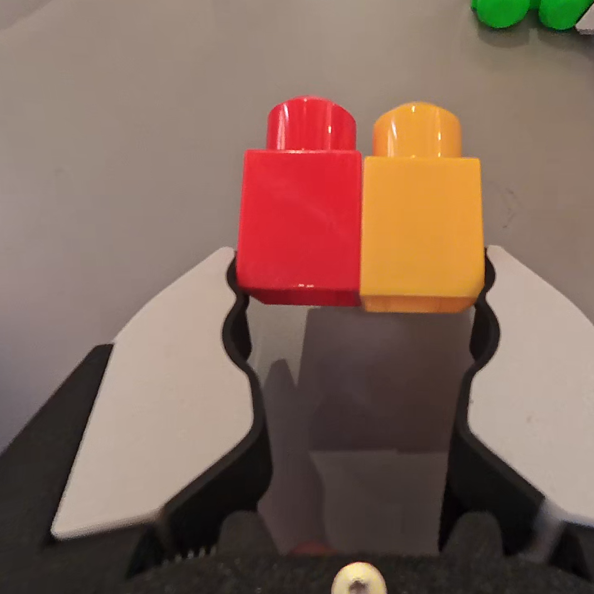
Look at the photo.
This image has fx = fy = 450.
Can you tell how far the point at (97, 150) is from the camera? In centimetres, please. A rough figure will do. 24
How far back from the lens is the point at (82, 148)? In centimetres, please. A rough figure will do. 25
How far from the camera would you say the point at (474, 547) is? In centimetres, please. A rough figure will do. 5
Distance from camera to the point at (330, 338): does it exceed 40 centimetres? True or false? False
